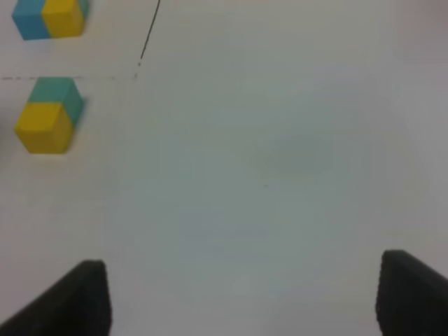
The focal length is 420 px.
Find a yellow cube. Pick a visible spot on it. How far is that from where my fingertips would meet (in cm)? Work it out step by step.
Where the fingertips would meet: at (239, 278), depth: about 12.0 cm
Yellow cube: at (44, 129), depth: about 42.4 cm
Ahead = object depth - fingertip depth = 42.4 - 12.0 = 30.4 cm
Right of the fingertips: about -18.2 cm
Down from the fingertips: about -7.2 cm
Total distance = sqrt(ahead^2 + right^2 + down^2) = sqrt(30.4^2 + (-18.2)^2 + (-7.2)^2) = 36.2 cm
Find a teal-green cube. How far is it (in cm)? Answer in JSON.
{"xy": [50, 89], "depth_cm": 45.9}
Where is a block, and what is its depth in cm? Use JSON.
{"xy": [26, 17], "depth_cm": 54.3}
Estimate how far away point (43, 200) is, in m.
0.42
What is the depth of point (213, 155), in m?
0.44
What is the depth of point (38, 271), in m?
0.37
